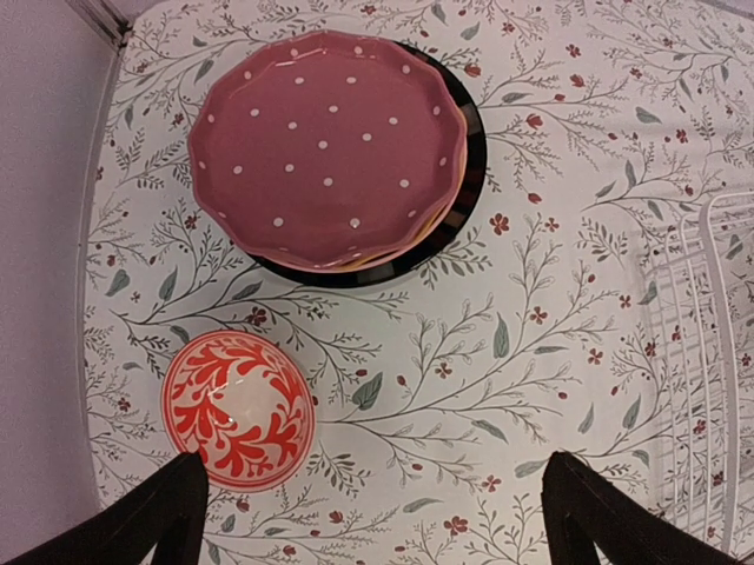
<question>Looking at the picture, would you say the white-and-red patterned bowl at pixel (236, 409) is left or right of the beige plate at pixel (442, 214)?</question>
<answer>Left</answer>
<question>Toward the maroon dotted plate at pixel (324, 147): must the beige plate at pixel (442, 214) shift left or right in the frame?</question>
<answer>Left</answer>
<question>Which way does the beige plate at pixel (442, 214) have to go in the picture to reach the white-and-red patterned bowl at pixel (236, 409)? Up or down?</question>
<answer>Down</answer>
<question>Measured from the white-and-red patterned bowl at pixel (236, 409), is the maroon dotted plate at pixel (324, 147) up or down in the camera frame?</question>
<answer>Up</answer>
